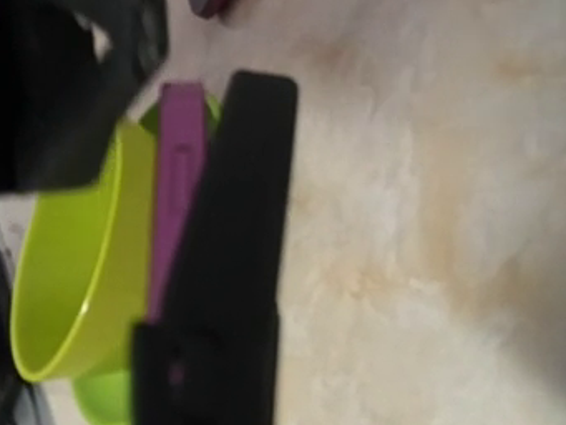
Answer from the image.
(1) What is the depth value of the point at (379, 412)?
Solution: It's roughly 227 millimeters from the lens.
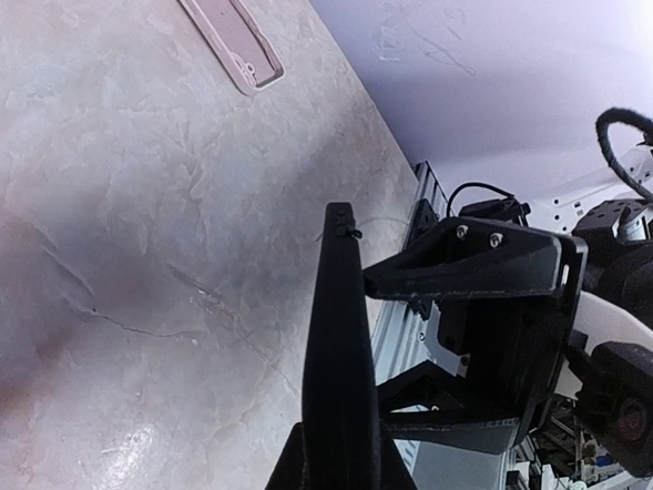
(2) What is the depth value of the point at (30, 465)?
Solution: It's roughly 118 millimeters from the lens.
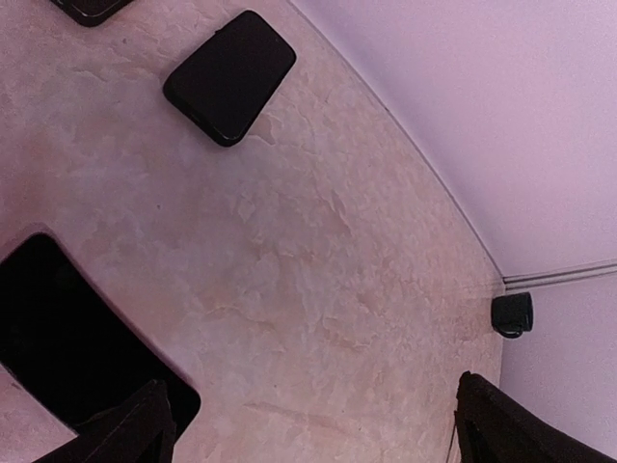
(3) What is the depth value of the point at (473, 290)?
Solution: It's roughly 593 millimeters from the lens.
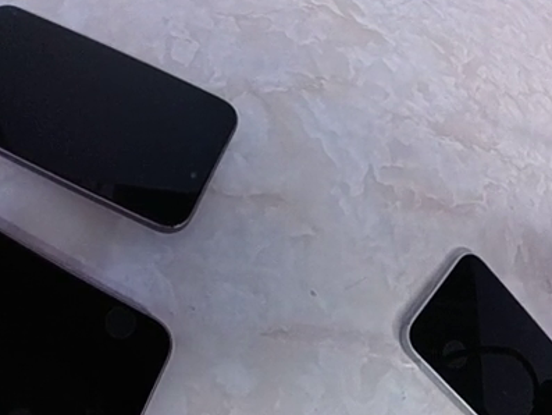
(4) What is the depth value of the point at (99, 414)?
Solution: It's roughly 173 millimeters from the lens.
